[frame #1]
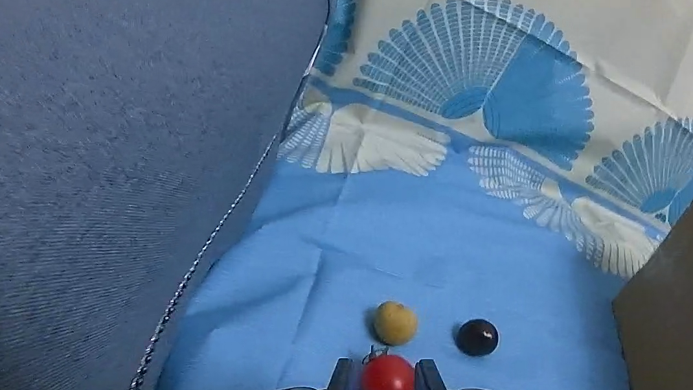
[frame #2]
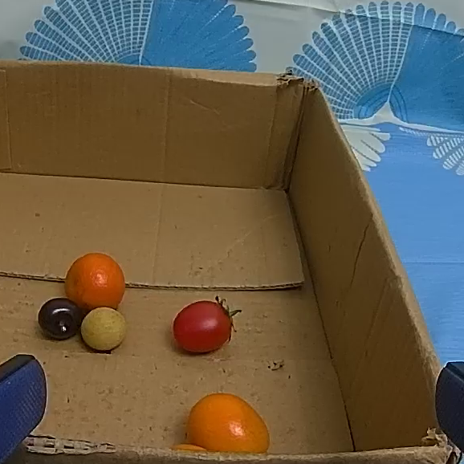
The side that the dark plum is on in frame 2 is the left.
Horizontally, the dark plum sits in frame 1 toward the right.
